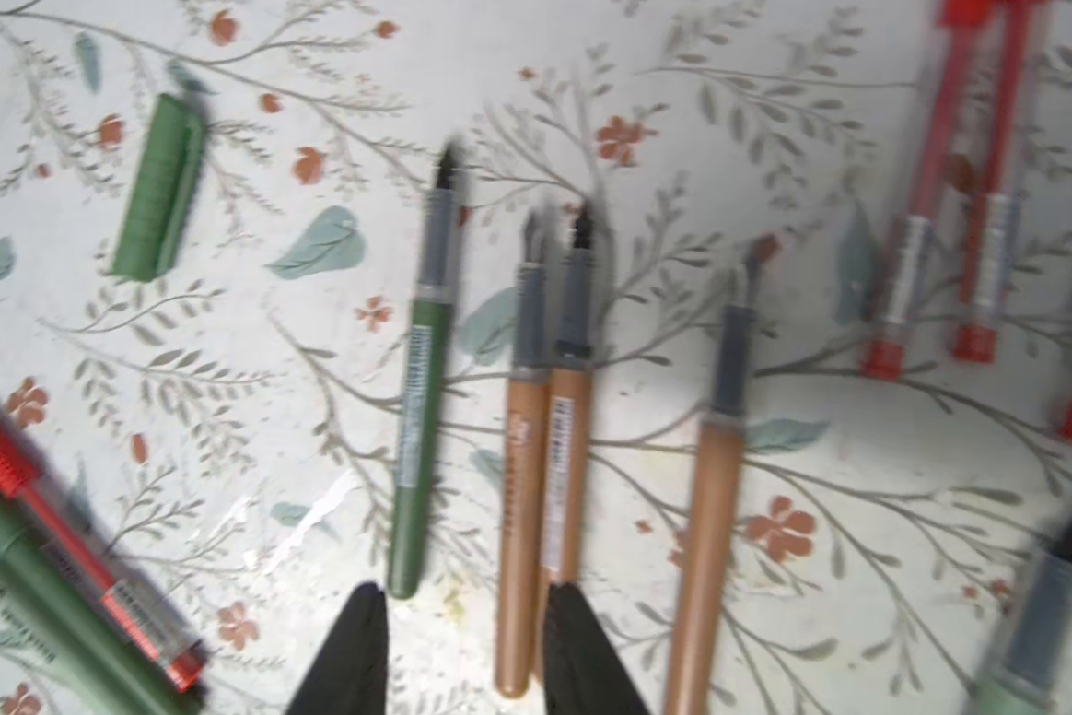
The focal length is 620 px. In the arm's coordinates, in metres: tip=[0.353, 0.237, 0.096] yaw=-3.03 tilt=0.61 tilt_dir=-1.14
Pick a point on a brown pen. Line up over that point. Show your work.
Brown pen: at (522, 499)
Where the gripper would land: (536, 505)
Gap right in the image: about -0.004 m
Gap up in the image: about 0.001 m
Image right, in the arm's axes = (cos(yaw), sin(yaw)) = (cos(-3.03), sin(-3.03)) = (-0.994, -0.111)
Image up, in the arm's axes = (-sin(yaw), cos(yaw)) = (0.111, -0.994)
Move = gap right * image right + gap up * image up = -0.004 * (-0.994, -0.111) + 0.001 * (0.111, -0.994) = (0.004, -0.001) m
Target = tip + move = (0.353, 0.237) + (0.004, -0.001) = (0.357, 0.236) m
Length of the move = sqrt(0.004^2 + (-0.001)^2) = 0.004 m
Lined up already (within 0.02 m)? 0.004 < 0.02, so yes
